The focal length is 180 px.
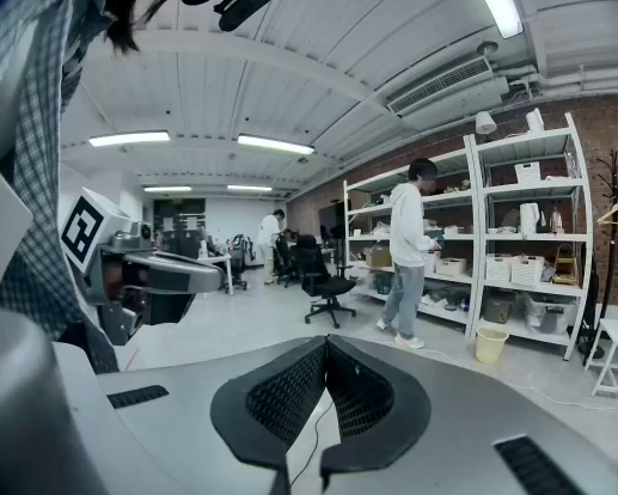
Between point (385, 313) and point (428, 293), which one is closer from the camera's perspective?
point (385, 313)

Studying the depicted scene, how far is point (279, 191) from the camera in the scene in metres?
6.120

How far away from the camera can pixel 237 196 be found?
6055 millimetres

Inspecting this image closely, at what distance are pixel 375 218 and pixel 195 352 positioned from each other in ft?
10.875

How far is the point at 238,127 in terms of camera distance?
8.642 feet

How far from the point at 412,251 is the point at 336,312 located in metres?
1.445

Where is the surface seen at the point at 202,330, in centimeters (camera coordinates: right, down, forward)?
(-133.3, 101.3, 194.8)

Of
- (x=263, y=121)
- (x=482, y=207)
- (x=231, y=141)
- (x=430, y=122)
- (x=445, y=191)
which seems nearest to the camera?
(x=482, y=207)

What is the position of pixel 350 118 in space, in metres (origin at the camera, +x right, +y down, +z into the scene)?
(0.634, -2.065, 2.479)

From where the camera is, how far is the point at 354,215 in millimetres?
3014

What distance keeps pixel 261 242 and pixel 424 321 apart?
3.426 meters

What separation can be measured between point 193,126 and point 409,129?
346.9 cm

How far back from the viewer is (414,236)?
4.095ft

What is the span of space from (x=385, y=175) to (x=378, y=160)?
3.570ft

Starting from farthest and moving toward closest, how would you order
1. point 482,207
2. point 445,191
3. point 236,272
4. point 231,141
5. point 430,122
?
point 236,272
point 231,141
point 430,122
point 445,191
point 482,207

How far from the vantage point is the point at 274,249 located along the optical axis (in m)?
4.030

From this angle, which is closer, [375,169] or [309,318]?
[309,318]

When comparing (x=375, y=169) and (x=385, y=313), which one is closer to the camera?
(x=385, y=313)

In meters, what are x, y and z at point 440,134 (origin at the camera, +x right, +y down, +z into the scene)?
(1.863, -1.668, 1.966)

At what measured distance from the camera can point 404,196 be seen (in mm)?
1286

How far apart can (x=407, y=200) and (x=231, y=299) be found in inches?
125.51

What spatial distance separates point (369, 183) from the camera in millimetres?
2580

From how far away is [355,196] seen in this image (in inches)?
139.40
